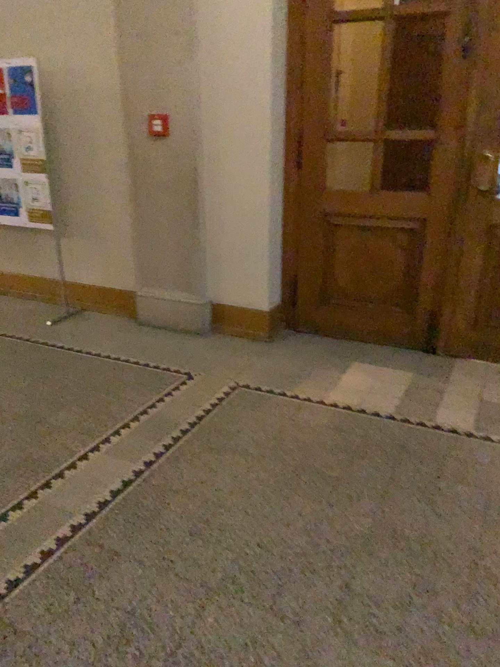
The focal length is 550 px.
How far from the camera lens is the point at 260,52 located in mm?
3477

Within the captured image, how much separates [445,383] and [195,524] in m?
1.89

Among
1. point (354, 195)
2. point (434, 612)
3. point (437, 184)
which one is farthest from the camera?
point (354, 195)

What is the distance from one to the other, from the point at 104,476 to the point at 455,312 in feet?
8.16

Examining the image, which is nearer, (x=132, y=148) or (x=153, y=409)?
(x=153, y=409)

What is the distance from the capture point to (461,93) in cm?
328

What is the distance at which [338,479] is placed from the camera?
8.05 feet

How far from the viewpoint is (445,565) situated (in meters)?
1.98

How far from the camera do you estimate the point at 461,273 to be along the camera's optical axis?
141 inches

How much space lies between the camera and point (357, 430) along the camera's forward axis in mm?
2852

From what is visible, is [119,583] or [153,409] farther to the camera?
[153,409]

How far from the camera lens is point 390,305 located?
388cm

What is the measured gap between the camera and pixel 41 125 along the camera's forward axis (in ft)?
14.3

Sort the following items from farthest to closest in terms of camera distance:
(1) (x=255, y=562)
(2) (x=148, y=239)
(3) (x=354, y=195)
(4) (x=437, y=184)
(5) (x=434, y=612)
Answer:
(2) (x=148, y=239)
(3) (x=354, y=195)
(4) (x=437, y=184)
(1) (x=255, y=562)
(5) (x=434, y=612)

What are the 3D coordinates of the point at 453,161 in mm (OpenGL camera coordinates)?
(1259, 1015, -3404)

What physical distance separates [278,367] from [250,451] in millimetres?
975

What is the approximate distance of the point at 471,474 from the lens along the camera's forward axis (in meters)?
2.49

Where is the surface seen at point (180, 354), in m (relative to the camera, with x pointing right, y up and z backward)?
(-0.47, -0.19, -3.77)

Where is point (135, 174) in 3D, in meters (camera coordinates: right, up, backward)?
(-0.83, 1.10, -4.02)

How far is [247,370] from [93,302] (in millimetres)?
1825

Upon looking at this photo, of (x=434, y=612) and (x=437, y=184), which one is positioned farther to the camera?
(x=437, y=184)

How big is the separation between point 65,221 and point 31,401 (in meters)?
1.98

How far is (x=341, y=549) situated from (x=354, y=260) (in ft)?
7.51
